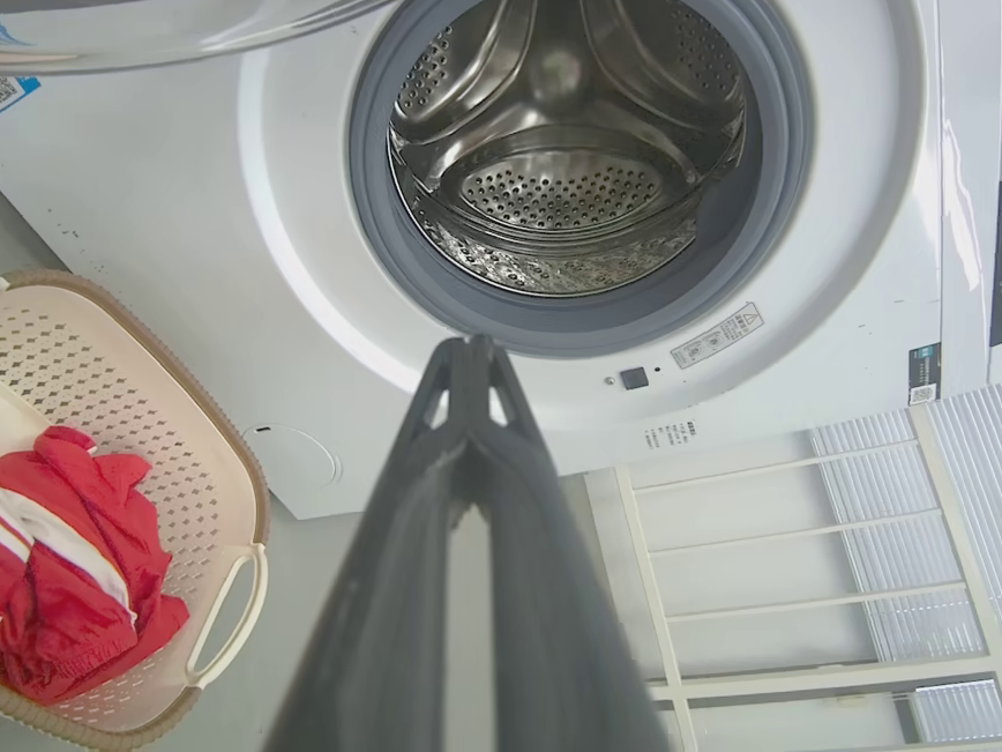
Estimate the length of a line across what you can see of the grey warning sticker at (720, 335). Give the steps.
Real size ≈ 8.3 cm
Endpoints: (677, 362), (759, 312)
Size in pixels = √((759 - 677)² + (362 - 312)²) = 96 px
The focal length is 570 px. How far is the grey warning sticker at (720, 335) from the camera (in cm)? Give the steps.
Depth = focal length × real size / size in pixels = 570 × 8.3 / 96 = 49.3 cm
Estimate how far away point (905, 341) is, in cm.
46.7
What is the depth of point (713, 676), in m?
2.044
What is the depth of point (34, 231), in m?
0.510
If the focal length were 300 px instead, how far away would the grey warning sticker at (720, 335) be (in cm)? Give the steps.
Depth = focal length × real size / size in pixels = 300 × 8.3 / 96 = 25.9 cm
